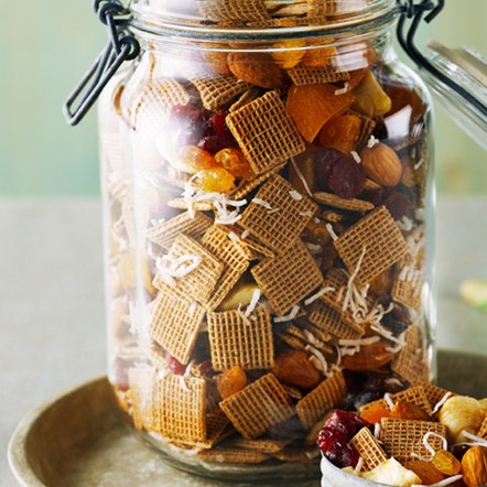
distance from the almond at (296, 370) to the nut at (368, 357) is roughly 3.2 cm
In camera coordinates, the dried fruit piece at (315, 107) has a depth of 62.4 cm.
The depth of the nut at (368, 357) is 65.6 cm.
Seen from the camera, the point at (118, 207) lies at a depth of 68.0 cm.
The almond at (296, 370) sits 64.2 cm from the camera.
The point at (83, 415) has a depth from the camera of 72.6 cm.
